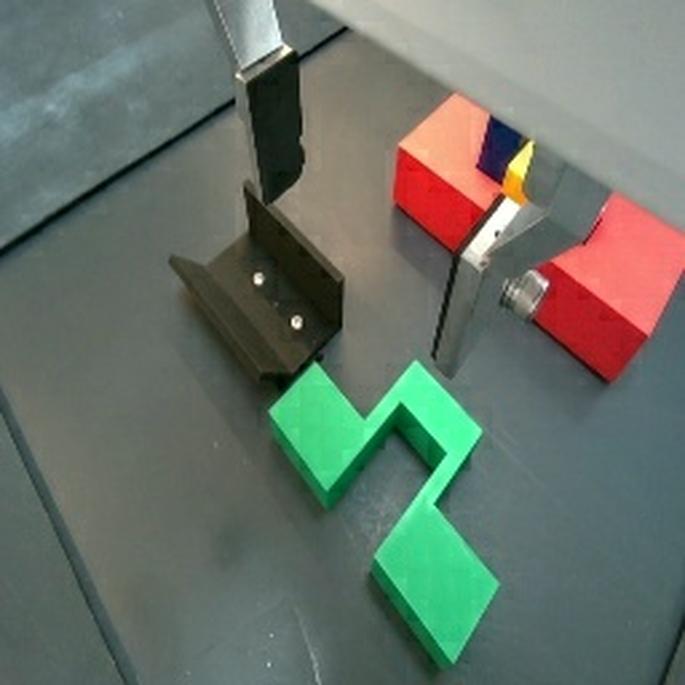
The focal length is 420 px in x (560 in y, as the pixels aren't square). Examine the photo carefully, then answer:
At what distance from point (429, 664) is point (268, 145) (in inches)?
9.37

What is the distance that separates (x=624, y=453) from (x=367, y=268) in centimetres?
23.2

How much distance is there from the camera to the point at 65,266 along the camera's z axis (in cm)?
38.5

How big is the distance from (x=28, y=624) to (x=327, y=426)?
0.19 m

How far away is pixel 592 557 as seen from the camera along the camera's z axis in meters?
0.28

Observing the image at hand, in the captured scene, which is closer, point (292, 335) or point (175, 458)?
point (175, 458)

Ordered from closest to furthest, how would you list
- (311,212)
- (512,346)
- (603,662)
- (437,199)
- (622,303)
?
(603,662) → (622,303) → (512,346) → (437,199) → (311,212)

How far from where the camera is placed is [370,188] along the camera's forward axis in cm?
43.4

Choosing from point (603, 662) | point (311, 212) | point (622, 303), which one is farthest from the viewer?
point (311, 212)

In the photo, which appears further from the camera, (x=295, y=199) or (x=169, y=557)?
(x=295, y=199)

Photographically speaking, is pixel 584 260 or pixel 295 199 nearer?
pixel 584 260

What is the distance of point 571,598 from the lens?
0.27 metres

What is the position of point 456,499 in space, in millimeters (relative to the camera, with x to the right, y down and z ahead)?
(86, 84, 294)

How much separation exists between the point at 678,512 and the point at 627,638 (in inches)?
3.31

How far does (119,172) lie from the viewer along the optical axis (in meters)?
0.44

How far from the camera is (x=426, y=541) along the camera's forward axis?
25.3 cm

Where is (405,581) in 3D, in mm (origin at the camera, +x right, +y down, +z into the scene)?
(41, 105, 243)

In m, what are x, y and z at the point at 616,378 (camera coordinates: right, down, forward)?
(0.230, 0.023, 0.338)

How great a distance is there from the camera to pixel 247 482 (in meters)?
0.30

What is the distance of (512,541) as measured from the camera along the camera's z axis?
0.925ft

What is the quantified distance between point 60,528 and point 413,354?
0.906ft

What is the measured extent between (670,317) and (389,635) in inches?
12.69

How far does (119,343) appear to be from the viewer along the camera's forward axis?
0.35 metres
